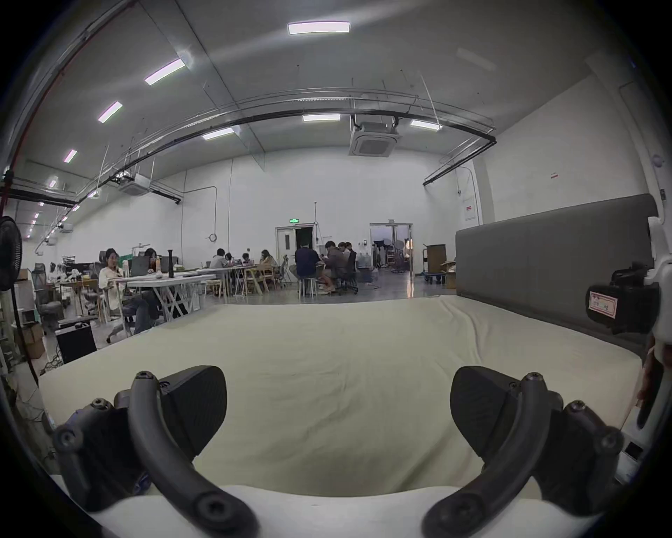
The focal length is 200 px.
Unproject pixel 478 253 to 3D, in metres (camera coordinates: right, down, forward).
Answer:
(0.963, -0.112, 1.124)

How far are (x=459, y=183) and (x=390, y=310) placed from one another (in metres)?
8.822

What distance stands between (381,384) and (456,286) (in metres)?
1.315

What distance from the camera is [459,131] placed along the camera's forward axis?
5.172 m

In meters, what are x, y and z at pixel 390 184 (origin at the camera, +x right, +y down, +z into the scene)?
(2.131, -3.366, 7.284)

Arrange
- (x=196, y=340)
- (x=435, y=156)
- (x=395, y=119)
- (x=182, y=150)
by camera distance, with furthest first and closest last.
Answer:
(x=435, y=156), (x=182, y=150), (x=395, y=119), (x=196, y=340)

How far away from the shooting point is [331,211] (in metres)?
7.226

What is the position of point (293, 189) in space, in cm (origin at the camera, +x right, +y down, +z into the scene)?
(-164.3, -305.2, 708.4)

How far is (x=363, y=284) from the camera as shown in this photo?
5.839 m

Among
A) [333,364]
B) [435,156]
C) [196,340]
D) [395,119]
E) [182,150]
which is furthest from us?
[435,156]

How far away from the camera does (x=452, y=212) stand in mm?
7449

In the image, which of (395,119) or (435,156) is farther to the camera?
(435,156)

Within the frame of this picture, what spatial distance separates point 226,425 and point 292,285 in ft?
20.340

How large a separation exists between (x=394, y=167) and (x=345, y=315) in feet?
25.947

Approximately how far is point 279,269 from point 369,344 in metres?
5.714

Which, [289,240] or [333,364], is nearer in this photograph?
[333,364]

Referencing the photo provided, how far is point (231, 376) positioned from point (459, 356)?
70.2 cm

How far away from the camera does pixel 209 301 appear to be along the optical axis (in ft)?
13.391

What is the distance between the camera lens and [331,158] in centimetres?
709.3

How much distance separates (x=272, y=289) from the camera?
18.531 ft

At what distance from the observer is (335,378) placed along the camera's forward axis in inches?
19.44

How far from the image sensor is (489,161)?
18.609 ft
